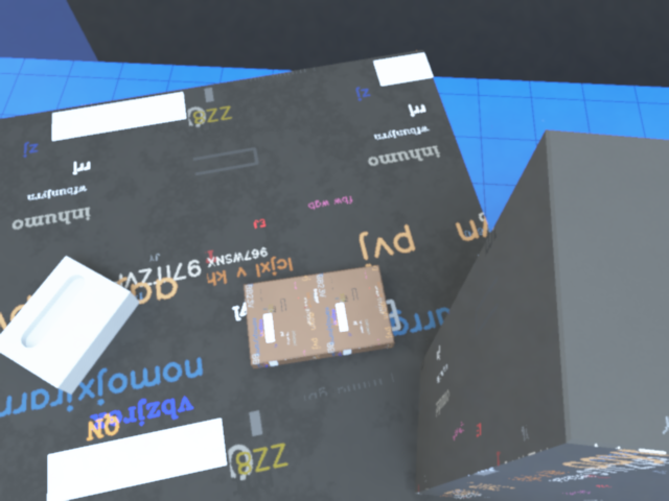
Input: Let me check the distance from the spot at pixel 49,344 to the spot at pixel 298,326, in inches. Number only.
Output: 6.4
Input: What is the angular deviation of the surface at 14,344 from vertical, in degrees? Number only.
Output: 90
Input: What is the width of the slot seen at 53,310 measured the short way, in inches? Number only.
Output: 0.6
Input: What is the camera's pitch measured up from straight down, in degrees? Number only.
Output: 26
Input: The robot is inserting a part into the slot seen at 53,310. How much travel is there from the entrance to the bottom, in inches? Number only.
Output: 0.3
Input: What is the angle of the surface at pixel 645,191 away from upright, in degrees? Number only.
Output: 90
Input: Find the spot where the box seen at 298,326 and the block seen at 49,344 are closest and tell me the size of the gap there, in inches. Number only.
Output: 3.0
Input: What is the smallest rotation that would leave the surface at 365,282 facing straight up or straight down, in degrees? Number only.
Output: 0
